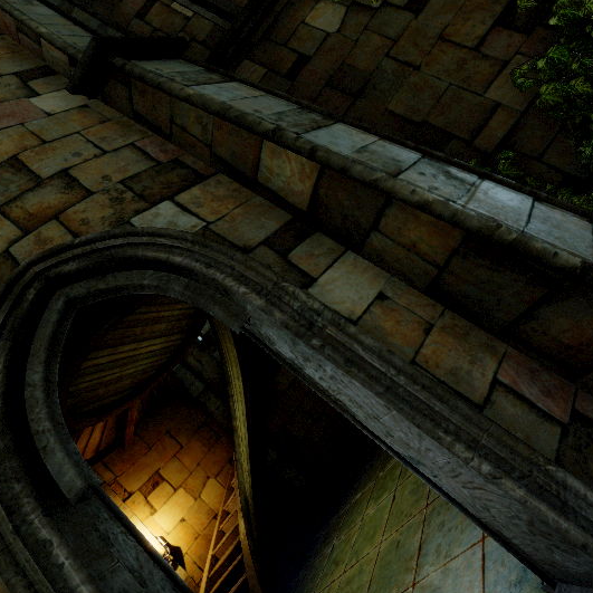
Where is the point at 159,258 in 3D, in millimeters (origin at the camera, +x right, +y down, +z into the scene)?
(-955, -268, 2440)

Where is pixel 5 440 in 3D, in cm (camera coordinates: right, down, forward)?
(-158, 78, 193)

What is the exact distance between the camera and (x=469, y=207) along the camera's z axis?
7.28ft

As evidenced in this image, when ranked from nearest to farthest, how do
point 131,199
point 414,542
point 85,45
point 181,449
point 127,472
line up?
point 131,199 → point 85,45 → point 414,542 → point 127,472 → point 181,449

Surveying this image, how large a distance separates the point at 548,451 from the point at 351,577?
5.08 metres

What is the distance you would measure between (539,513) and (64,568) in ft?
7.50

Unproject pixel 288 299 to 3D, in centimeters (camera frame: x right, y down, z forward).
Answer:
(-5, 2, 232)

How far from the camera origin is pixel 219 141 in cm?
296

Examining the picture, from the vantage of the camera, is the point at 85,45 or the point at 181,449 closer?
the point at 85,45

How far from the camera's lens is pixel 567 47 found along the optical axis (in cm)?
378

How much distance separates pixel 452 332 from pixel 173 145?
291 cm

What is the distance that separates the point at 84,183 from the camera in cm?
281

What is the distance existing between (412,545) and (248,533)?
3.77 meters

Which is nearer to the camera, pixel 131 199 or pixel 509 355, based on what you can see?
pixel 509 355

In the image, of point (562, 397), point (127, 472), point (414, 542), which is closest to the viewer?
point (562, 397)

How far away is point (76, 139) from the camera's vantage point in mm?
3161

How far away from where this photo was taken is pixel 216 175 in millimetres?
3121

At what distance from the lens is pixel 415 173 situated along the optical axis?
247 cm

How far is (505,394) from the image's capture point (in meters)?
2.21

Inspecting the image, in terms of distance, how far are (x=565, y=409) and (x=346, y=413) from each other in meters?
1.32

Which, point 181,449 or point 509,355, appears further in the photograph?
point 181,449

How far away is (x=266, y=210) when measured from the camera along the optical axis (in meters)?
2.93

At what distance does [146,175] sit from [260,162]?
1009mm
